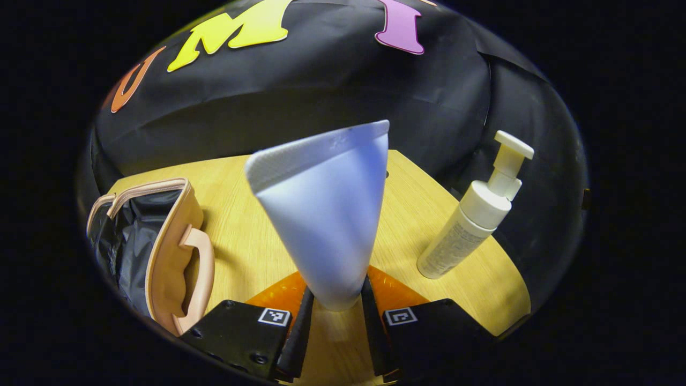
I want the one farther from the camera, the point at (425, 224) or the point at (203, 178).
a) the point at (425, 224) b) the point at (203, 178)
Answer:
b) the point at (203, 178)
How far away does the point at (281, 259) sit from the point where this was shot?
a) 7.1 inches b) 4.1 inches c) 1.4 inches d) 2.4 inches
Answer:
a) 7.1 inches
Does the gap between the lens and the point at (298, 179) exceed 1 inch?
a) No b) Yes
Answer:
b) Yes
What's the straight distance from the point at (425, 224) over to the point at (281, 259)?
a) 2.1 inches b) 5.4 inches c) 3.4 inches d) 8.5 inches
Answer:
d) 8.5 inches
